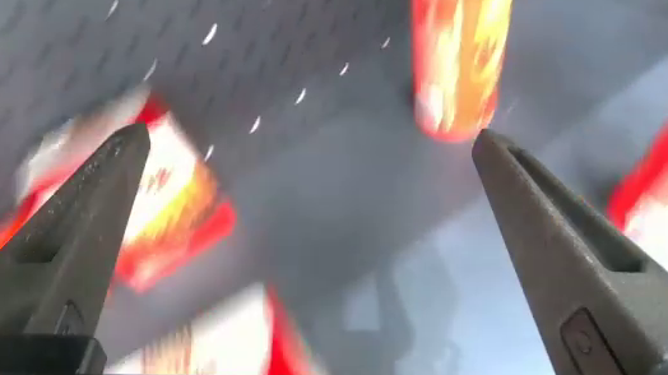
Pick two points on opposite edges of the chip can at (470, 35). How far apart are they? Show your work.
Physical size: about 6.5 cm
Endpoints: (412, 35), (506, 35)
Size in pixels = 506 - 412 = 94 px
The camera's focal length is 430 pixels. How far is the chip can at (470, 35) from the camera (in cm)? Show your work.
Distance = focal length * physical size / size in pixels = 430 * 6.5 / 94 = 29.7 cm
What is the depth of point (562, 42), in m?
0.416
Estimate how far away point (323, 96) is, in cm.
40.8
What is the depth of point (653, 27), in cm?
40.2
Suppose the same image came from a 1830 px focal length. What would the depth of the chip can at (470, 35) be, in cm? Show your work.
Distance = focal length * physical size / size in pixels = 1830 * 6.5 / 94 = 126.5 cm
